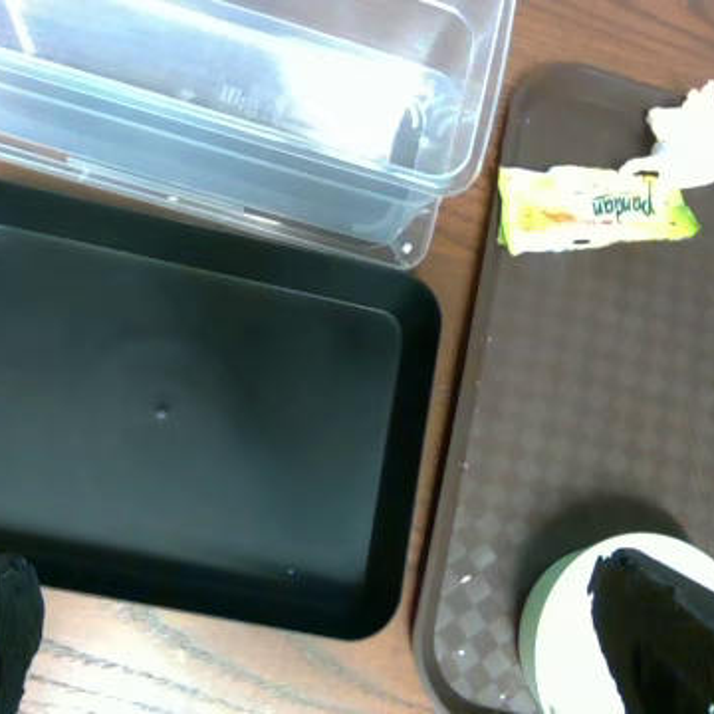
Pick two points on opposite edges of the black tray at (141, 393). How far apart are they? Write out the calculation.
True size ≈ 19.5 cm
Edges: (98, 592), (164, 221)
Size in pixels = √((164 - 98)² + (592 - 221)²) = 377 px
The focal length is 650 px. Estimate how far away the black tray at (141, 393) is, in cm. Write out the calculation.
Depth = focal length × true size / size in pixels = 650 × 19.5 / 377 = 33.6 cm
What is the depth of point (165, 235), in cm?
35.3
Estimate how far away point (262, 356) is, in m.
0.359
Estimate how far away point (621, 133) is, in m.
0.429
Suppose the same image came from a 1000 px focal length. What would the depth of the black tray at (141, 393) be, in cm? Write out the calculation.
Depth = focal length × true size / size in pixels = 1000 × 19.5 / 377 = 51.7 cm
